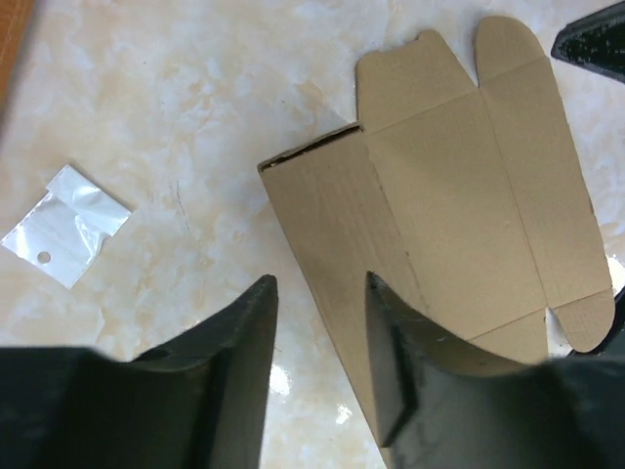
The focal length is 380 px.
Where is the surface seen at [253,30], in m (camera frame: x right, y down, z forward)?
(-0.041, -0.131, 0.244)

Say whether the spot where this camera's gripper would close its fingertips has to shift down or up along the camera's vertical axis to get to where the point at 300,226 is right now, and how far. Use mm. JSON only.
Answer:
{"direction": "up", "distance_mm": 23}

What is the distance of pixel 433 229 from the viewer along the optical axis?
0.896ft

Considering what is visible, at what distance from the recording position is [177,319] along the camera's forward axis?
273 mm

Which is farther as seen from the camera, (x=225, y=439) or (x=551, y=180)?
(x=551, y=180)

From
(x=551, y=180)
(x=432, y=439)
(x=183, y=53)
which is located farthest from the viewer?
(x=551, y=180)

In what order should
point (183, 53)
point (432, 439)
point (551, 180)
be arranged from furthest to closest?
point (551, 180)
point (183, 53)
point (432, 439)

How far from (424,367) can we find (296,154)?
0.125 meters

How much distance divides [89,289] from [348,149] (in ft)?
0.700

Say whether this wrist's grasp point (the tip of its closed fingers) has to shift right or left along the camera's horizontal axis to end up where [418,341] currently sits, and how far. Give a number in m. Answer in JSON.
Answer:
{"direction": "right", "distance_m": 0.021}

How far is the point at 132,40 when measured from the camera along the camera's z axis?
24.0cm

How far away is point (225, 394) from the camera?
69 mm

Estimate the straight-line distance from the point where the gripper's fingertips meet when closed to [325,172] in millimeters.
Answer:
51

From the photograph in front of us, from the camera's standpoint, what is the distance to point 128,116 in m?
0.248

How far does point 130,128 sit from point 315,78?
0.126 metres

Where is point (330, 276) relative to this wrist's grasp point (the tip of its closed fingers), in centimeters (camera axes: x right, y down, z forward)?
(0.5, 0.0, 3.1)

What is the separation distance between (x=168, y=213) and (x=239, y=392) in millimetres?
204

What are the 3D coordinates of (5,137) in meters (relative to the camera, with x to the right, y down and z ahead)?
(-0.202, -0.063, 0.244)

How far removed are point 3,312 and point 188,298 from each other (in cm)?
12.8

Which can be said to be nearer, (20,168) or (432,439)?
(432,439)

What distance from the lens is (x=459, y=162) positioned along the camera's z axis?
0.875ft

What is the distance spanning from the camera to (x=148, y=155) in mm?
253

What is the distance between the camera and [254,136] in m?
0.255

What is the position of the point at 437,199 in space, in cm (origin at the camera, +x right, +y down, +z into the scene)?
(8.5, -2.5, 27.0)

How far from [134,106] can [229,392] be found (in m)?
0.232

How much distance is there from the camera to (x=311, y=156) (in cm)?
16.7
